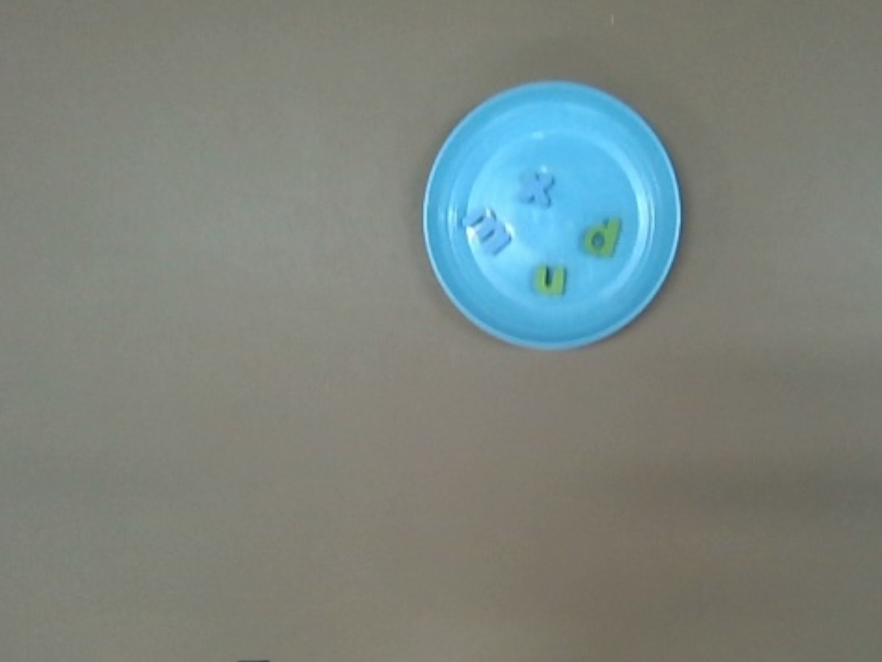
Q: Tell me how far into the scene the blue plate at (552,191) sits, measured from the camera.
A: It's about 57.7 centimetres away.
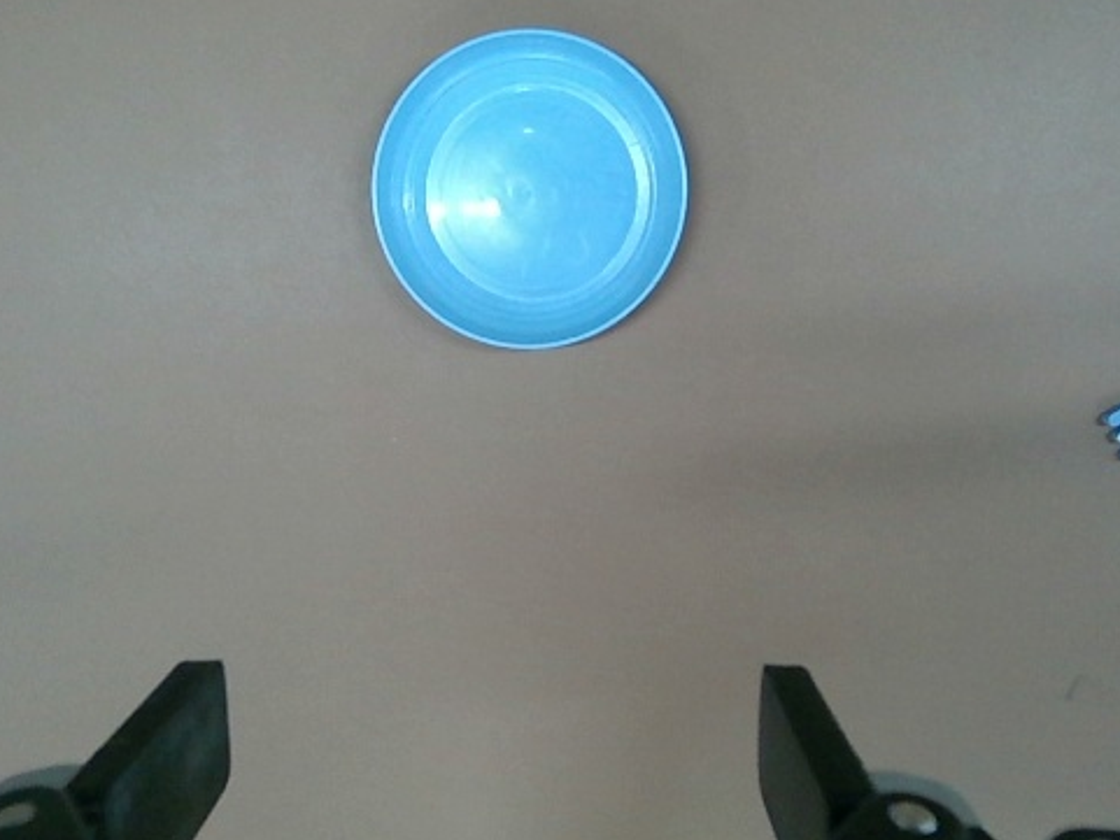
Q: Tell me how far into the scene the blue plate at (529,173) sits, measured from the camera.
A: It's about 59.0 centimetres away.
